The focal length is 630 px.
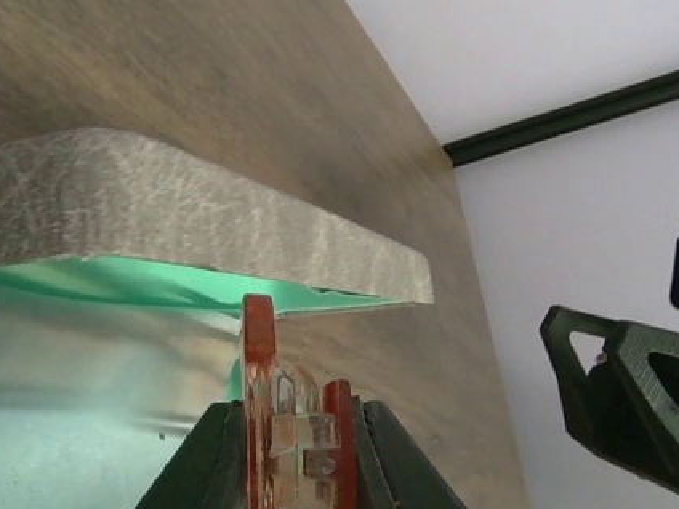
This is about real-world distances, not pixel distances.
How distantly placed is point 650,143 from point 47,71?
2.754 feet

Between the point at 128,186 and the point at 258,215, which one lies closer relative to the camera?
the point at 128,186

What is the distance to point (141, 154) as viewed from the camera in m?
0.077

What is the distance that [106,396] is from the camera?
168 millimetres

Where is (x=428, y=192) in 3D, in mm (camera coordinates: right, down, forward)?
(97, -69, 698)

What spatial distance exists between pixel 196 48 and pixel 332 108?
0.591ft

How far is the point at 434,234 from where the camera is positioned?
66.4 centimetres

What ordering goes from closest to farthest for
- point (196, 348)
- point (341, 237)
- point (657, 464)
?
1. point (341, 237)
2. point (196, 348)
3. point (657, 464)

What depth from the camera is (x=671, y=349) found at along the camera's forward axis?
27.0cm

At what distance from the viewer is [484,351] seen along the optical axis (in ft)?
2.430

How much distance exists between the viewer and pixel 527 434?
800 mm

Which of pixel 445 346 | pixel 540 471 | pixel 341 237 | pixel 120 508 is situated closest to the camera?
pixel 341 237

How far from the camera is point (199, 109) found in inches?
10.48

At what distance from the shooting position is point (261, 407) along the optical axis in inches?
3.26

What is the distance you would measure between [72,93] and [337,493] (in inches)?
6.37

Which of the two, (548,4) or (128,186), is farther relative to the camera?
(548,4)

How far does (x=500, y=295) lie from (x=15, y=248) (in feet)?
2.736

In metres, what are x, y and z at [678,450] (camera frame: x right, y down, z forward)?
(0.135, 0.078, 0.266)

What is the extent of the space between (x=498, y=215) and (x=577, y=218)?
0.103 m

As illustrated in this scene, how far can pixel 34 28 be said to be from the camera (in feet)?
0.595

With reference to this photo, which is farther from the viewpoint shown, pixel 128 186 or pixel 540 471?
pixel 540 471

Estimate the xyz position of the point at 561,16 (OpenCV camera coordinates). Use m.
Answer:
(0.244, -0.262, 0.690)

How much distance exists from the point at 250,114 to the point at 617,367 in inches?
7.97
